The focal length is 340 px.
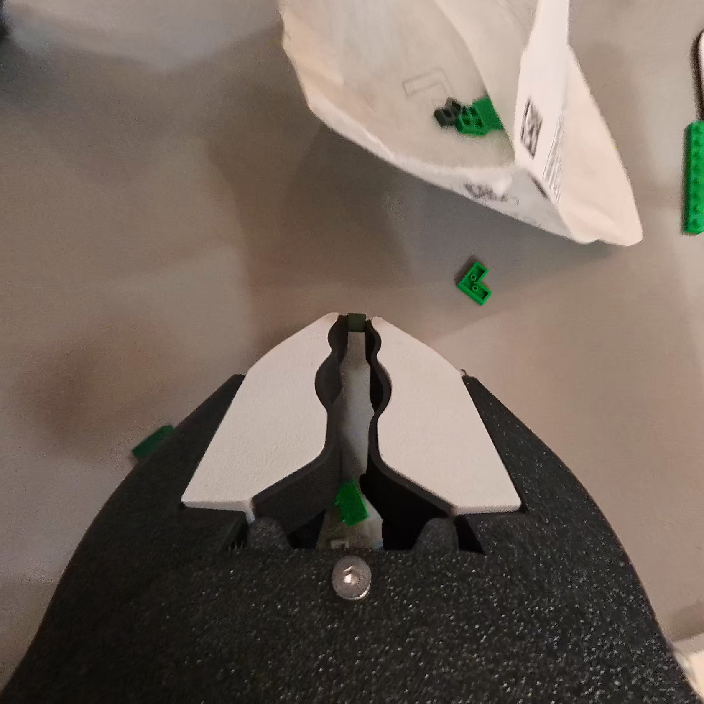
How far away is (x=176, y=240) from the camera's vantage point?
165 mm

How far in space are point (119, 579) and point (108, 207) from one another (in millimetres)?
177

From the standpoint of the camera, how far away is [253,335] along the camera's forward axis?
6.33 inches

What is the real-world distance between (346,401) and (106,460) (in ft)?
0.359

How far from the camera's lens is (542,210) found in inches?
4.48

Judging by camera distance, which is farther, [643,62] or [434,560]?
[643,62]

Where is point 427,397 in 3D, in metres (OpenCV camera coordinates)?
(0.019, 0.012, 0.087)

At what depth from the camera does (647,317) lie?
16.8cm

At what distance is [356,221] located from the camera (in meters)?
0.170

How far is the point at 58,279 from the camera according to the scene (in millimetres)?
161

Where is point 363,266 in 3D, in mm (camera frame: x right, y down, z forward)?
(6, -43, 167)

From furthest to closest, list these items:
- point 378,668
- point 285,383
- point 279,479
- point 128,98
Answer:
point 128,98 → point 285,383 → point 279,479 → point 378,668

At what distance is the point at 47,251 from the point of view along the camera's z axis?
0.533 feet

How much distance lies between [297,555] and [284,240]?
14.6cm

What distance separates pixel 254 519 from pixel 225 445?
0.018 metres

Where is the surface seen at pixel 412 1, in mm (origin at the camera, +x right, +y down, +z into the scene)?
(23, -134, 126)

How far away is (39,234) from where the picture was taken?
0.163 metres

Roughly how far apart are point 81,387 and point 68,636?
0.454ft

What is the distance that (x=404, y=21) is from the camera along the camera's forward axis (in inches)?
5.03

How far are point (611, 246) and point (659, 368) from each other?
0.065 m

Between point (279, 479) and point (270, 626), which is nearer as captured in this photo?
point (270, 626)

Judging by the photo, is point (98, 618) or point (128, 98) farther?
point (128, 98)

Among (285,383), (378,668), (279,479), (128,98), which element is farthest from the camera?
(128,98)
